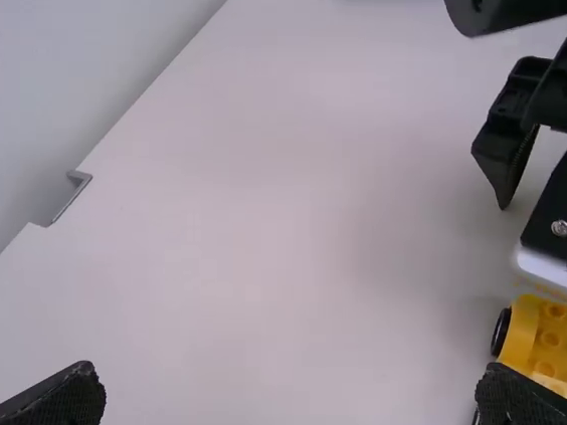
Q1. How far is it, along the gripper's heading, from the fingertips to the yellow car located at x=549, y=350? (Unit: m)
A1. About 0.077 m.

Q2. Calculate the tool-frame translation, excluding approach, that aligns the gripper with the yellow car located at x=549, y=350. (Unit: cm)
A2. Right 12.8 cm, then down 5.8 cm.

